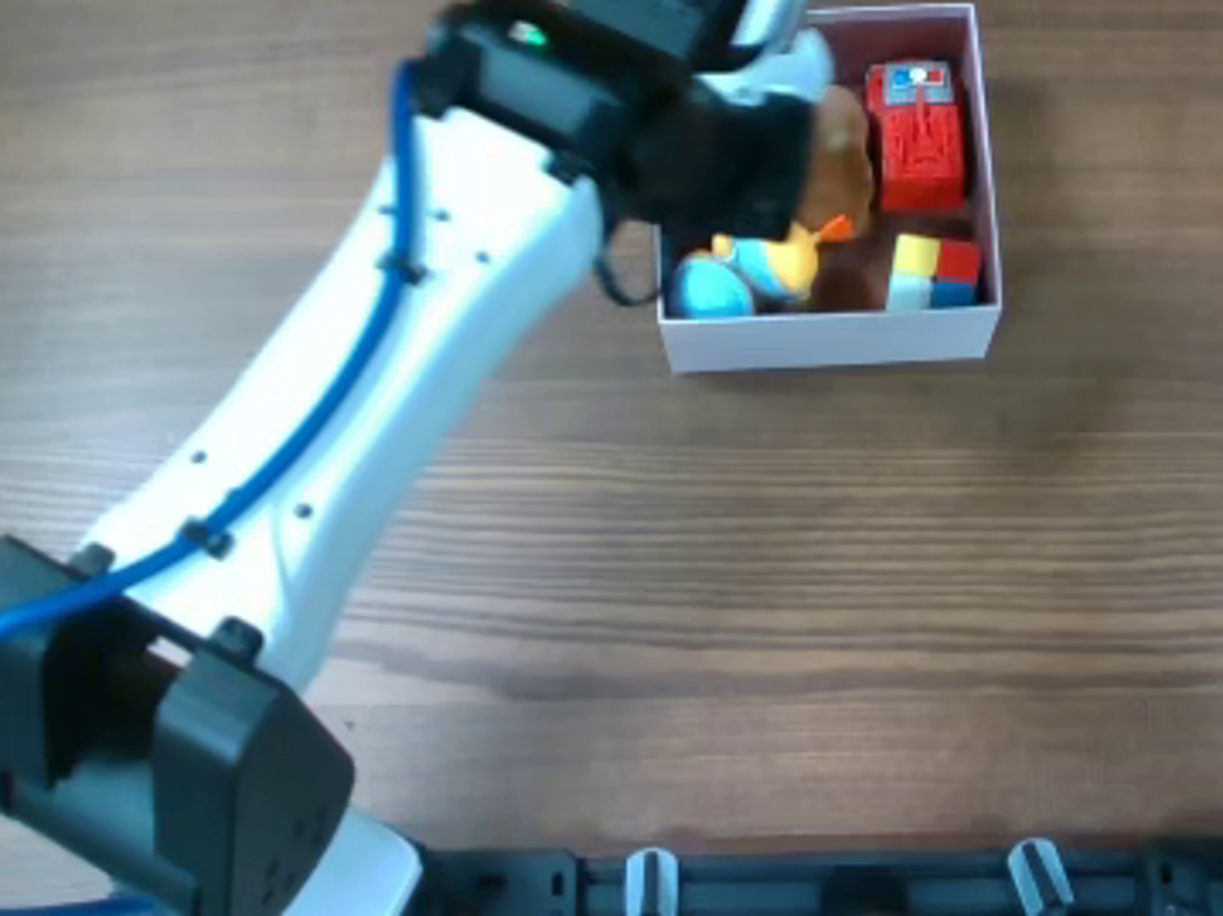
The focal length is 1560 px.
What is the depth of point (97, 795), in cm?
44.7
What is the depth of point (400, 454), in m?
0.464
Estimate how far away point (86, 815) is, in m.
0.448
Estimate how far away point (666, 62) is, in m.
0.516
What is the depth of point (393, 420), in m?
0.450
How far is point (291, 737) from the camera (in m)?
0.422
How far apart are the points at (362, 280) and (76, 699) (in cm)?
14.9
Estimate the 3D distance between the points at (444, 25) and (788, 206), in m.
0.193
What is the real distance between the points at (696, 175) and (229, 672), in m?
0.287
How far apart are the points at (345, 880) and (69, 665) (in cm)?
20.0
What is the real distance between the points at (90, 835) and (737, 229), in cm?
34.5
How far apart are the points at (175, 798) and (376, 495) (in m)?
0.098
